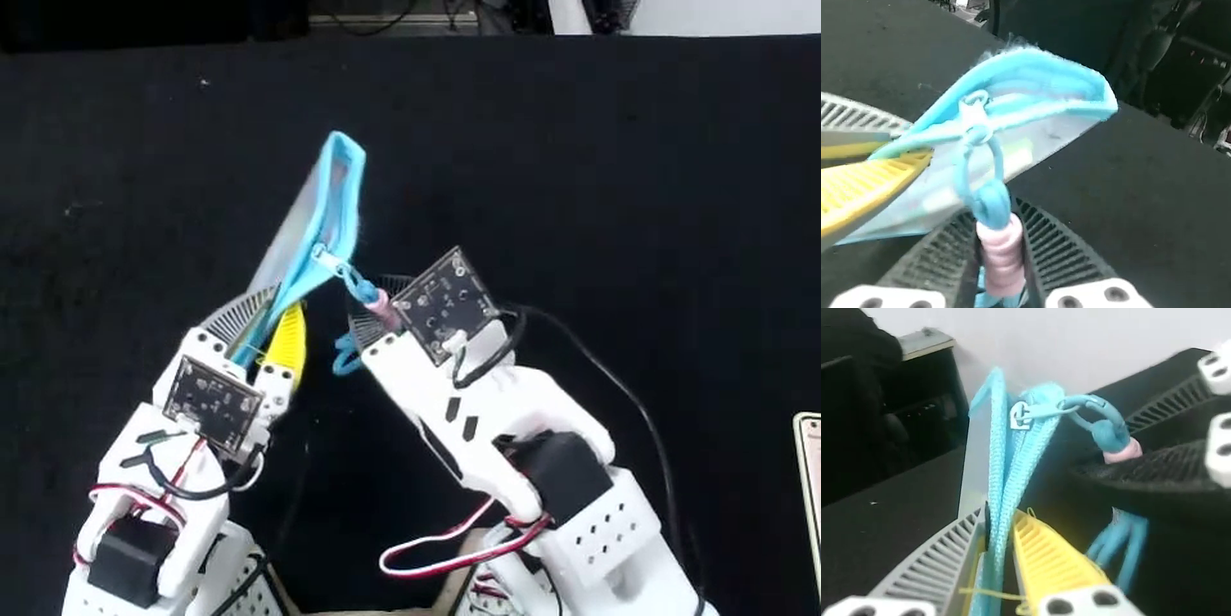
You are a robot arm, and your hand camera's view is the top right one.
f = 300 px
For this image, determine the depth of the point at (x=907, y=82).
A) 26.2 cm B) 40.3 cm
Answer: B
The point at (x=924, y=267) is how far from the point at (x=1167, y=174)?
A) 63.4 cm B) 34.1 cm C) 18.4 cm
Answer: B
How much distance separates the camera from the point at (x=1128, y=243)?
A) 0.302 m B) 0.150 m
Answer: A
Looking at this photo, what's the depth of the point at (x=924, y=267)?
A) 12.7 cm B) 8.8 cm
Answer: B
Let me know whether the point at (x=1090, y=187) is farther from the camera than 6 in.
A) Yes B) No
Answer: A
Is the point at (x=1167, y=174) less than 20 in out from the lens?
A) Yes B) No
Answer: A
